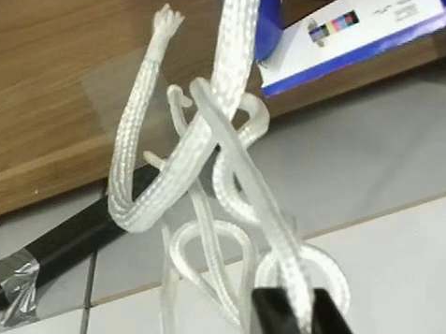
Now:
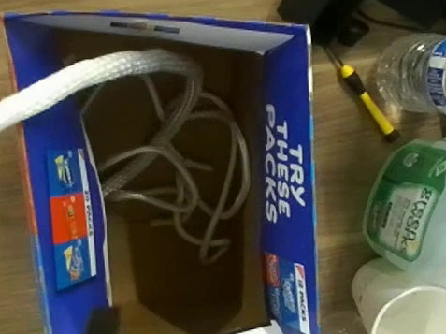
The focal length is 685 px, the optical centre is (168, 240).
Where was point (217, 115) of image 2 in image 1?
out of view
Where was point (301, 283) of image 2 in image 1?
out of view
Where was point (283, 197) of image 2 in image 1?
out of view
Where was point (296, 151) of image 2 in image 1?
out of view
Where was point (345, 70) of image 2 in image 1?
out of view
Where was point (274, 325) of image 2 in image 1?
out of view
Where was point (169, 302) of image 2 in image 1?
out of view
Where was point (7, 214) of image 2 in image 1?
out of view
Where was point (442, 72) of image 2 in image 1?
out of view
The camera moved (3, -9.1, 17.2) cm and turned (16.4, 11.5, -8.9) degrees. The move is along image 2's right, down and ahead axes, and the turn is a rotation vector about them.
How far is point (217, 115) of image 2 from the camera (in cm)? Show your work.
Same point in image 1: out of view, so can't triangulate
Depth ≈ 60.0 cm
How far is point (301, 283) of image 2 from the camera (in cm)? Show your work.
Same point in image 1: out of view, so can't triangulate
Depth ≈ 43.2 cm
